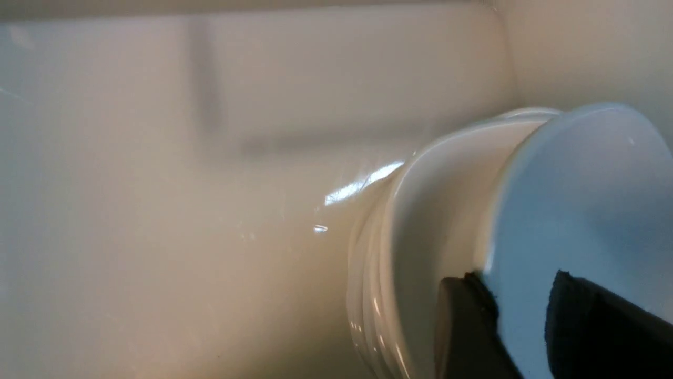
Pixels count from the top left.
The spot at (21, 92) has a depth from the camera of 26.2 centimeters.
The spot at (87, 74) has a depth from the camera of 26.8 centimeters.
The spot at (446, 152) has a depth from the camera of 18.1 centimeters.
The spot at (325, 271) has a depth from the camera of 26.4 centimeters.
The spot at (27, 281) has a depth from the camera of 23.9 centimeters.
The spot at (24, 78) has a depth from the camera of 26.3 centimeters.
